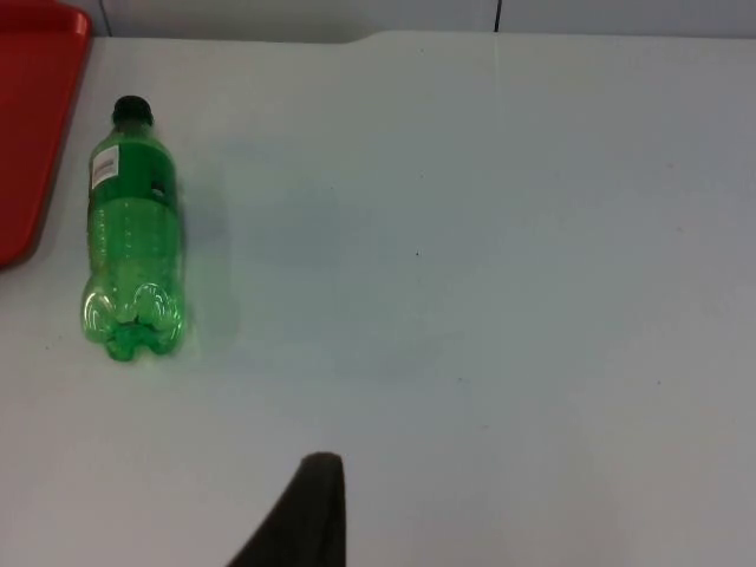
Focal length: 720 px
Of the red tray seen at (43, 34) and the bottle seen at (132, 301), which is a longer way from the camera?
The red tray is more distant.

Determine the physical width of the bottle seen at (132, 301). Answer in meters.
About 0.059 m.

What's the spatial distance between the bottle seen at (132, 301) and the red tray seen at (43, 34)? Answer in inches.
Just about 16.6 in.

